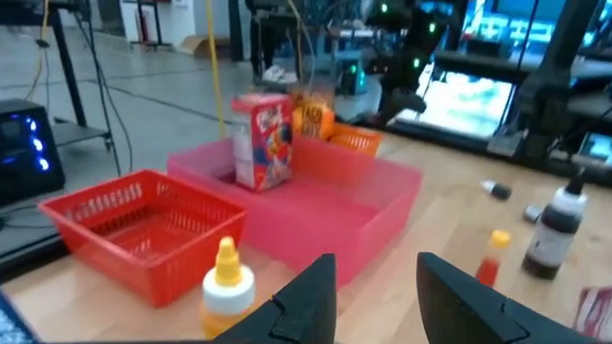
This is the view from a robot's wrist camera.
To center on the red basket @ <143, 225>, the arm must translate left.
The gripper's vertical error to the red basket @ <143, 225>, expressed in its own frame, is 4.0 inches down.
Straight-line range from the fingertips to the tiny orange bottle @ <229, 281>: 4.2 inches.
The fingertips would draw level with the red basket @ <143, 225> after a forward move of 10.3 inches.
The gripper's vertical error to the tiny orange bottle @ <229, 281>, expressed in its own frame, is 1.9 inches down.
